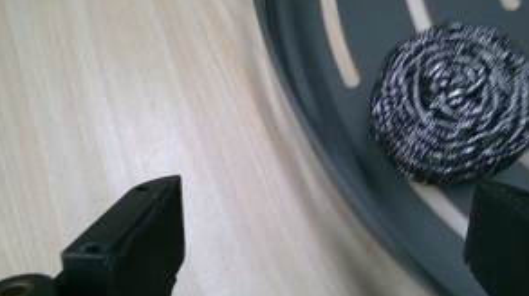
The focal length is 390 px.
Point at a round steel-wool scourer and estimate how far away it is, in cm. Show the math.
Location: (457, 94)
Edge pixels: (386, 154), (523, 54)
Size in pixels = √((523 − 386)² + (154 − 54)²) = 170 px
Real size ≈ 5.7 cm
Distance = focal length × real size ÷ size in pixels = 390 × 5.7 ÷ 170 = 13.1 cm
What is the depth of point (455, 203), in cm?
16.1
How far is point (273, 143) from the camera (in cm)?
18.1
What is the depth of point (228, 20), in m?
0.20
